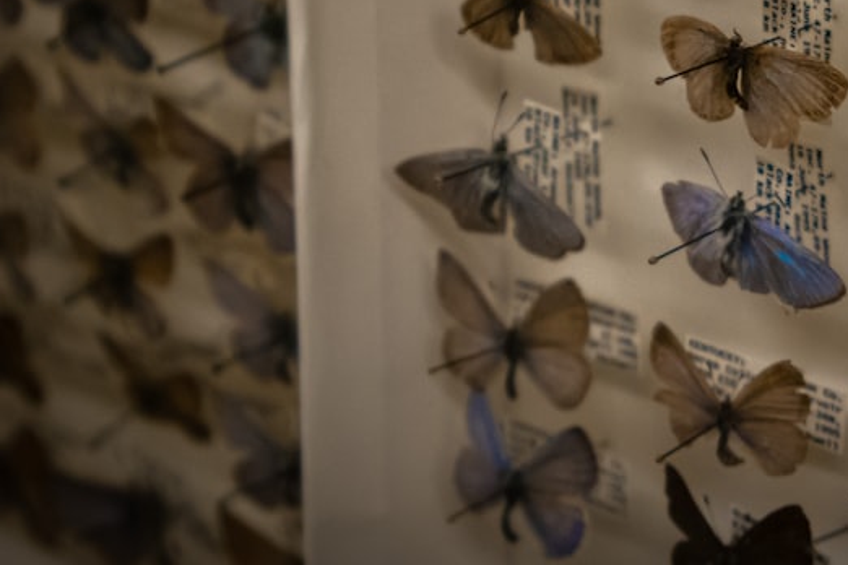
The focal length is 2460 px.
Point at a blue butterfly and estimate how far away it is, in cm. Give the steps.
Pixel: (746, 247)
Edges: (661, 200), (835, 299)
Apparent size = sqrt((835 - 661)**2 + (299 - 200)**2) = 200 px
Actual size ~ 2.9 cm
Depth = focal length * actual size / apparent size = 2460 * 2.9 / 200 = 35.7 cm
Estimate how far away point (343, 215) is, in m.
0.381
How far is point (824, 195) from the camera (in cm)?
35.7
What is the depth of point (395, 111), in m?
0.381
